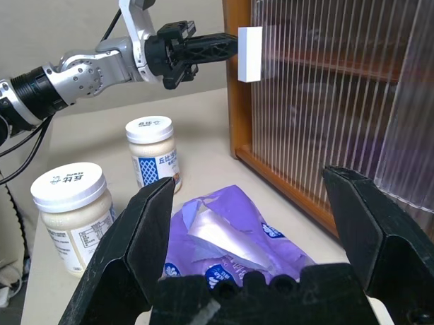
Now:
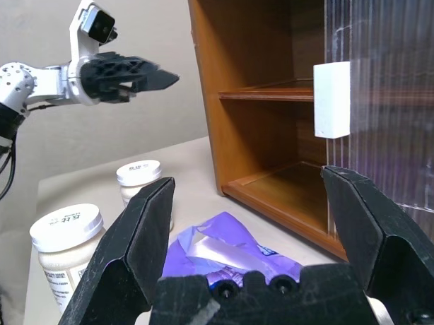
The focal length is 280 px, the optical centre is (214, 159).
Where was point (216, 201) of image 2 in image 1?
[228, 163]
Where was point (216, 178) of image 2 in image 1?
[230, 139]
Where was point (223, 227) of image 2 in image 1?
[230, 204]
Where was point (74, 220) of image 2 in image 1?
[76, 181]
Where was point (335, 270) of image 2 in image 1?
on the gripper
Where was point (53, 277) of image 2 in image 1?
[54, 235]
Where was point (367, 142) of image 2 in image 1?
[406, 132]
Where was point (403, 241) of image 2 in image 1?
on the gripper
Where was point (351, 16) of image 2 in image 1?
out of view
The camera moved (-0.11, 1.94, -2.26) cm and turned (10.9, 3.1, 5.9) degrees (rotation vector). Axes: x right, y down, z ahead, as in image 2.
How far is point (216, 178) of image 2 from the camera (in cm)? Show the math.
Same point in image 1: (230, 139)
Lens distortion: small
Corrected for the turn = (230, 139) rotated by (-10.9, -3.1, -5.9) degrees = (215, 192)
Parallax in y = 192 - 178 = 14 px
Pixels from centre = 192 - 159 = 33 px
Depth = (focal length * move down - pixels from centre * move ahead) / parallax = (280 * 1.94 - 33 * (-2.26)) / 14 = (543.2 - (-74.58)) / 14 = 617.78 / 14 = 44.1 cm
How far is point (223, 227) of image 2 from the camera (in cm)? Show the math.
Same point in image 1: (230, 204)
Lens distortion: small
Corrected for the turn = (230, 204) rotated by (-10.9, -3.1, -5.9) degrees = (223, 260)
Parallax in y = 260 - 227 = 33 px
Pixels from centre = 260 - 159 = 101 px
Depth = (focal length * move down - pixels from centre * move ahead) / parallax = (280 * 1.94 - 101 * (-2.26)) / 33 = (543.2 - (-228.26)) / 33 = 771.46 / 33 = 23.4 cm
